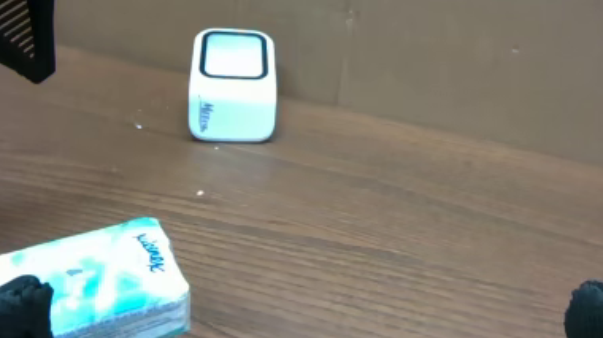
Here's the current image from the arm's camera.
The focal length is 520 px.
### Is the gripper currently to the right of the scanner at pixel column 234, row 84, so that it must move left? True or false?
true

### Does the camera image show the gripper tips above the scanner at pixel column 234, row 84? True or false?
false

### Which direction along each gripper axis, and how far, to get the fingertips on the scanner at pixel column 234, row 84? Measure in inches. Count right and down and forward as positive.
(-3.7, 4.6, 16.6)

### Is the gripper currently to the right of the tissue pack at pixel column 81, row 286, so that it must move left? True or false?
true

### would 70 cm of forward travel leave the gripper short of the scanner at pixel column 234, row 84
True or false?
false

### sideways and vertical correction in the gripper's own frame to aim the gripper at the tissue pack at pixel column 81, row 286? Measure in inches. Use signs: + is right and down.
(-3.7, 2.7)

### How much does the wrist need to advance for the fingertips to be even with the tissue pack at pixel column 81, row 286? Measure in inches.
3.1

